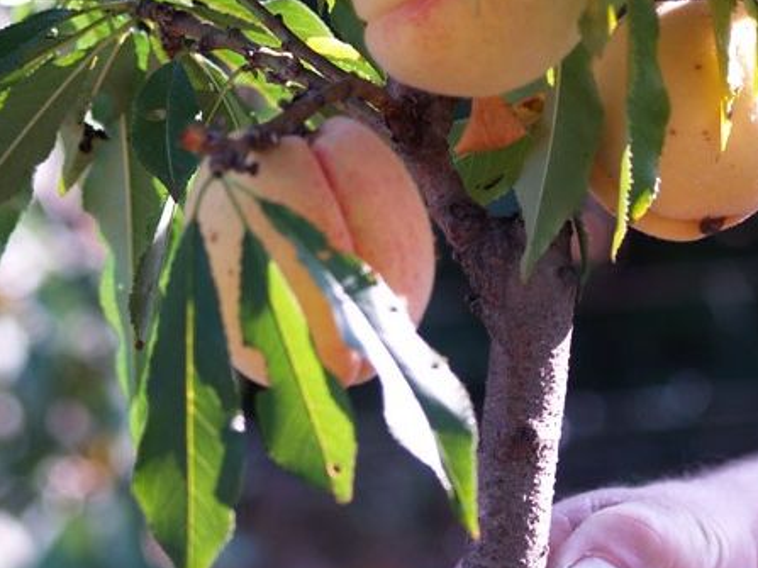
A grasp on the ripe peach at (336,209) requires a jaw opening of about 70 mm.
